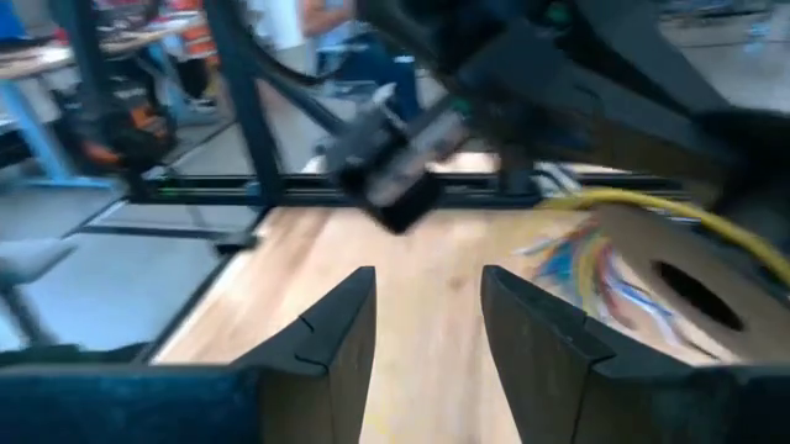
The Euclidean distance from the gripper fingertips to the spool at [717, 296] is 73 mm.
